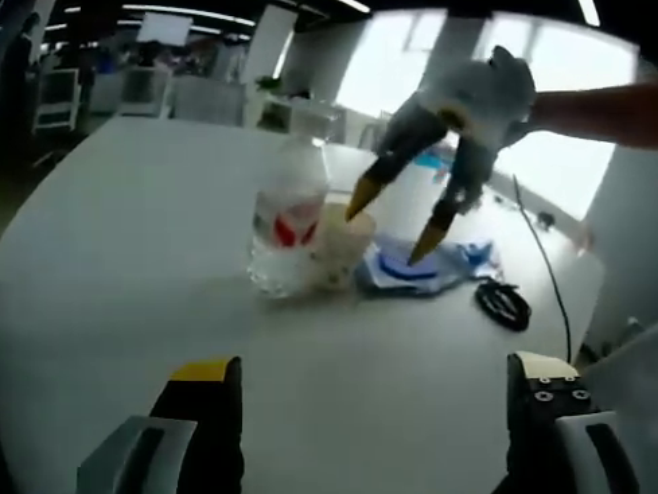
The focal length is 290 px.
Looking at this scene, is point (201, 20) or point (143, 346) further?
point (201, 20)

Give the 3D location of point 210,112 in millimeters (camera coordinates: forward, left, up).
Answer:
(1413, 703, 754)

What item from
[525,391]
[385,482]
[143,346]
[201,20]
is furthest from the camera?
[201,20]

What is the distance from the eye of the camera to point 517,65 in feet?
0.47

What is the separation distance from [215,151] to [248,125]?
261.7 centimetres

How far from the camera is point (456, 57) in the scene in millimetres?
2456

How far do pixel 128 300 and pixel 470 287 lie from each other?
1.524 feet

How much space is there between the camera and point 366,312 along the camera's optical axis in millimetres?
306

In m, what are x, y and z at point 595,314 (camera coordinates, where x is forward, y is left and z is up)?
(1.468, -2.065, -0.570)

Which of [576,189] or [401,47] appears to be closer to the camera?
[576,189]

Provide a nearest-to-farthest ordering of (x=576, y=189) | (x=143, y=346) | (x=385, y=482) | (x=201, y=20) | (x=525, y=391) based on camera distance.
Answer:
(x=525, y=391), (x=385, y=482), (x=143, y=346), (x=576, y=189), (x=201, y=20)

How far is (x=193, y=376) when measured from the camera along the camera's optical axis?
0.294 feet

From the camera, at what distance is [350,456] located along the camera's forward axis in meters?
0.16

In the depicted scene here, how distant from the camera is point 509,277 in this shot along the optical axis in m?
0.51

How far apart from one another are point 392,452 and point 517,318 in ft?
1.00

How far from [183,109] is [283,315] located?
1.51 meters

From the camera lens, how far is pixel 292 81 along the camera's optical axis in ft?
17.23

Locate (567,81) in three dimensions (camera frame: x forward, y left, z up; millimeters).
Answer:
(1543, -2065, 1487)

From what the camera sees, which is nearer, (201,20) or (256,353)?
(256,353)

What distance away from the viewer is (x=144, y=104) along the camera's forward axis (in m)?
1.77

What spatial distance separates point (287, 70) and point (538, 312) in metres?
6.45

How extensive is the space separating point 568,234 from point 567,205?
0.842 feet

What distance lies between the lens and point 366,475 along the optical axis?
0.15 m
